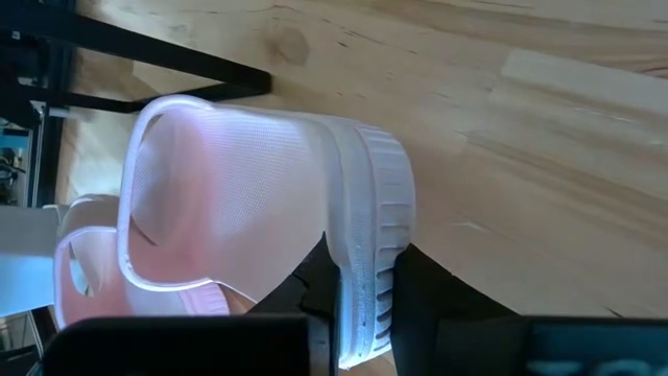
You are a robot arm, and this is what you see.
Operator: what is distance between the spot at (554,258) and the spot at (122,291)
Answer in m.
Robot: 0.275 meters
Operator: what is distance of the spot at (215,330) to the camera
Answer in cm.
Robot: 3.4 centimeters
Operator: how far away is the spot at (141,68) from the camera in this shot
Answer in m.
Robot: 0.310 meters
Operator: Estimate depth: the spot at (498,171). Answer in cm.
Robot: 11.9 centimeters
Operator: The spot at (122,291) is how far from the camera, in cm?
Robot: 25.0 centimeters
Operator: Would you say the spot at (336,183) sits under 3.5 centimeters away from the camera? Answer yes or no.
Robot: No
